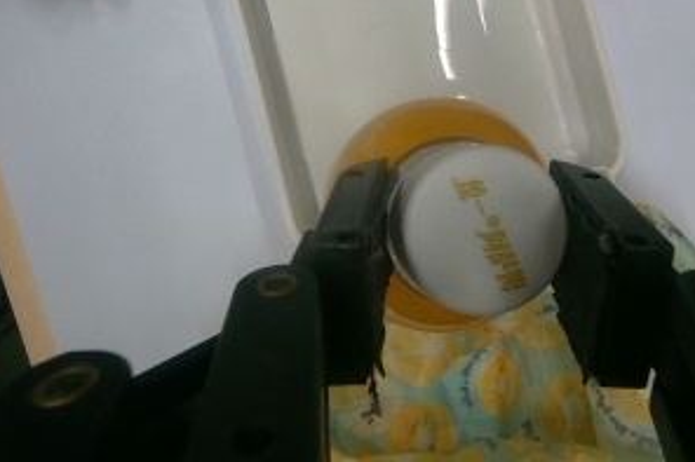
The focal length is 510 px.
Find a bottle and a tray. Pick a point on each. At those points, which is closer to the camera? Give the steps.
Bottle: pixel (473, 235), depth ≈ 9.0 cm
Tray: pixel (261, 111), depth ≈ 28.2 cm
Compare the depths: 9.0 < 28.2
Closer: bottle
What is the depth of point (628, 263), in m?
0.07
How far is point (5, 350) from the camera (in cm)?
35.4
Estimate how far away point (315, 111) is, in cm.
31.1
